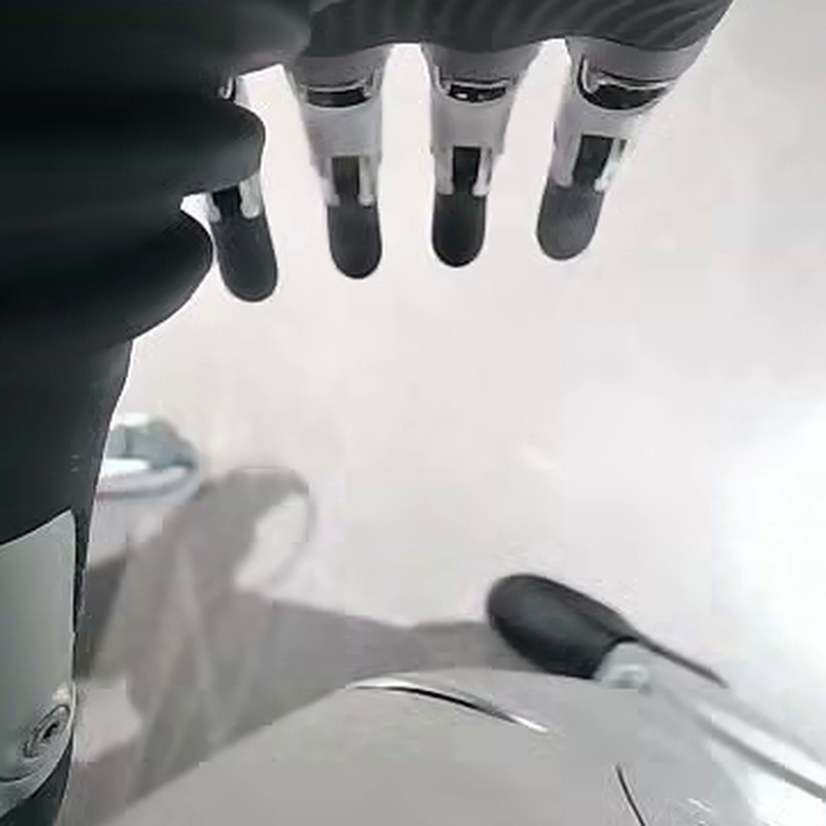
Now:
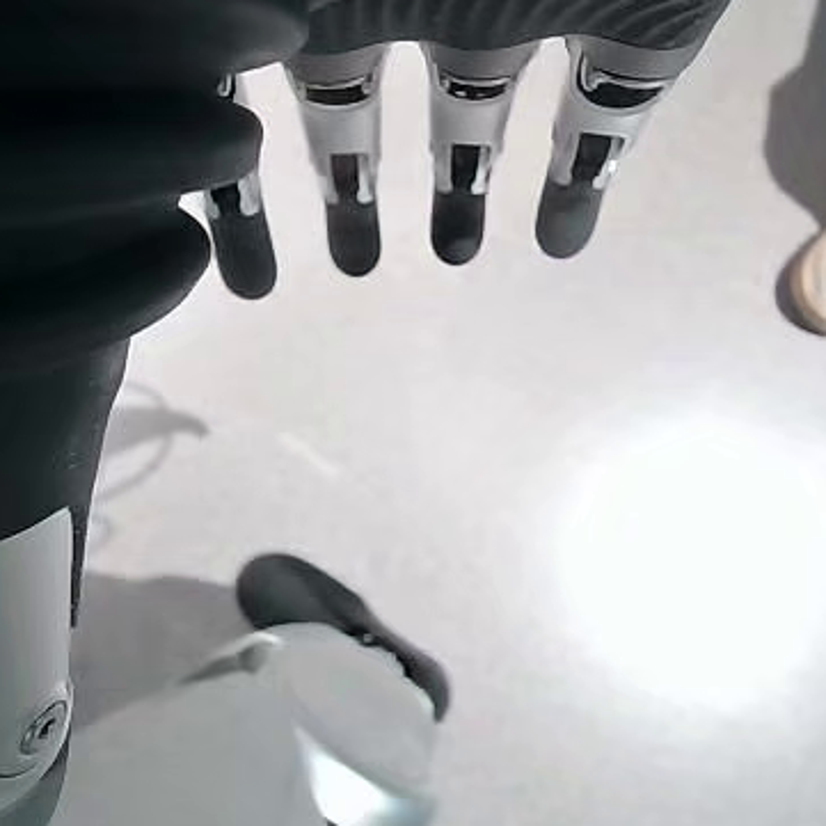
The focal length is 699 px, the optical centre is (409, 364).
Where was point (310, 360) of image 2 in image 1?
[512, 382]
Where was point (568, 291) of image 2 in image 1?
[766, 266]
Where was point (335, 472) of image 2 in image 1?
[560, 487]
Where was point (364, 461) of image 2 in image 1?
[588, 471]
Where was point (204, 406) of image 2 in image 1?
[420, 443]
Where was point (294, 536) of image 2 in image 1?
[533, 556]
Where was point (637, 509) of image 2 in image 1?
out of view
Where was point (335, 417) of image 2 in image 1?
[549, 433]
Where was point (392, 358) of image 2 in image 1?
[594, 366]
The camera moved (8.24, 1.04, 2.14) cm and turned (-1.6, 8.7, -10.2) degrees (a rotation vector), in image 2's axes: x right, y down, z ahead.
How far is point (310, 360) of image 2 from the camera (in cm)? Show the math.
In image 1: (512, 382)
Lens distortion: small
Without the rotation = (512, 382) rotated by (1.6, -8.7, 10.2) degrees = (403, 371)
Shift in x = 403 − 310 = 93 px
Pixels from centre = 403 − 409 = -6 px
Depth = (focal length × move right − pixels from centre × move ahead) / shift = (699 × 8.24 − (-6) × 2.14) / 93 = (5759.76 − (-12.84)) / 93 = 5772.6 / 93 = 62.1 cm
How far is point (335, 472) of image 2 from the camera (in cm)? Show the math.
In image 1: (560, 487)
Lens distortion: small
Without the rotation = (560, 487) rotated by (1.6, -8.7, 10.2) degrees = (430, 480)
Shift in x = 430 − 335 = 95 px
Pixels from centre = 430 − 409 = 21 px
Depth = (focal length × move right − pixels from centre × move ahead) / shift = (699 × 8.24 − 21 × 2.14) / 95 = (5759.76 − 44.94) / 95 = 5714.82 / 95 = 60.2 cm
